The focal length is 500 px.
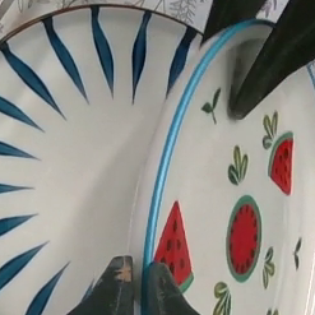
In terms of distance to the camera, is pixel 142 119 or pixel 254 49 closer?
pixel 254 49

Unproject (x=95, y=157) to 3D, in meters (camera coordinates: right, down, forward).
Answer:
(-0.036, 0.000, 0.289)

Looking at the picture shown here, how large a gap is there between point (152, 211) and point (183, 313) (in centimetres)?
5.4

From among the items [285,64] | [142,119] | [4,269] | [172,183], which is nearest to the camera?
[172,183]

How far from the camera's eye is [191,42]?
12.06 inches

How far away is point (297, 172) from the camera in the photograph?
28.5cm

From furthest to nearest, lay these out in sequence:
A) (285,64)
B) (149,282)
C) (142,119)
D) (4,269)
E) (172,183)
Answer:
1. (142,119)
2. (4,269)
3. (285,64)
4. (172,183)
5. (149,282)

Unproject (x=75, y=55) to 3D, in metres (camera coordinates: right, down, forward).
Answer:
(-0.045, -0.055, 0.279)

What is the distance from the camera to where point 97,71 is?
11.22 inches

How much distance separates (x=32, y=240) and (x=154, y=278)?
0.488ft

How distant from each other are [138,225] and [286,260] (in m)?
0.156

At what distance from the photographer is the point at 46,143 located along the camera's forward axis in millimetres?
271

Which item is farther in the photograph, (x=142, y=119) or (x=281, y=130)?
(x=142, y=119)

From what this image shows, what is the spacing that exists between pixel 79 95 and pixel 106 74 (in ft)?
0.065

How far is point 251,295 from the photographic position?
24.6cm

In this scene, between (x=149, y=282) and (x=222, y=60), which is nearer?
(x=149, y=282)

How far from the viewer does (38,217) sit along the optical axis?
10.33 inches

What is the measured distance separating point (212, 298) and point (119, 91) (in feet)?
0.445

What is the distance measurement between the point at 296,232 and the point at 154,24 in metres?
0.145

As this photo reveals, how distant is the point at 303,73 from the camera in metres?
0.271

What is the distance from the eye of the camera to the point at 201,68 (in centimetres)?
17.7

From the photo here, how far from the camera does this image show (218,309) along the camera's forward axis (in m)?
0.216

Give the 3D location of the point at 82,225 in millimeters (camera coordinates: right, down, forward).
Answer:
(-42, 38, 279)
